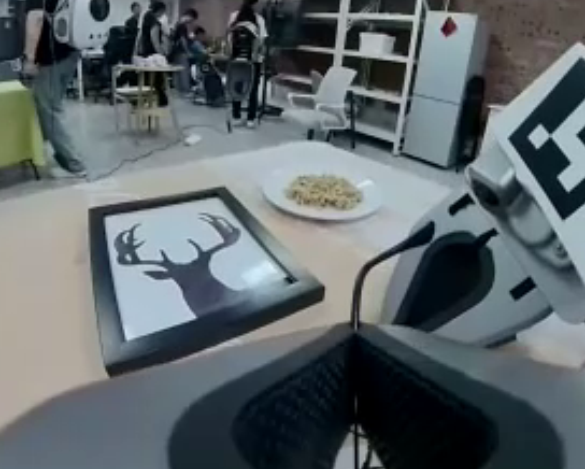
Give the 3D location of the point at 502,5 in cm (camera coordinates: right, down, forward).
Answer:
(196.4, -212.0, 211.8)

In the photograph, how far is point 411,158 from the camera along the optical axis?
3043 mm

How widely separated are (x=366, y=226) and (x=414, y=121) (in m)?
2.90

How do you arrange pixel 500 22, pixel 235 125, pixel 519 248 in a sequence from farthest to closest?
pixel 235 125 → pixel 500 22 → pixel 519 248

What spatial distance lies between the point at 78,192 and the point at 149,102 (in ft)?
10.48

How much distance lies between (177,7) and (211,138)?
166.61 inches

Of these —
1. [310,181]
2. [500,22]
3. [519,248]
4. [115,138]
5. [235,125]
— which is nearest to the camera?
[519,248]

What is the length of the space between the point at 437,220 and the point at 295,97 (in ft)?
10.77

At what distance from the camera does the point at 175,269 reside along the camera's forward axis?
0.26m

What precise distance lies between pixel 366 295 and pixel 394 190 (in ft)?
0.74

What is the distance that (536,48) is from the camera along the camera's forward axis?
2062 mm

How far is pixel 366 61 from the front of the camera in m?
3.23

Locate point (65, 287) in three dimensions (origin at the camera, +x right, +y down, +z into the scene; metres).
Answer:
(-0.178, 0.047, 0.238)

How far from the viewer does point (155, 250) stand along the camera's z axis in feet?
0.91

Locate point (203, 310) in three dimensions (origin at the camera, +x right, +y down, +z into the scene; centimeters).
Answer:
(-6.1, 5.3, 22.4)

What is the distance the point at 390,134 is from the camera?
3.19 metres

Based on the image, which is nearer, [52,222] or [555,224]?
[555,224]

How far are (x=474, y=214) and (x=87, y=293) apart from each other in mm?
276

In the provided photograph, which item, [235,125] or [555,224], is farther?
[235,125]

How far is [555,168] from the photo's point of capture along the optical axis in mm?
103

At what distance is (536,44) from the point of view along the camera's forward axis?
204.3cm

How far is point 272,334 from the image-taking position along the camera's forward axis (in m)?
0.22

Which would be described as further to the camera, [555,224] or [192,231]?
[192,231]
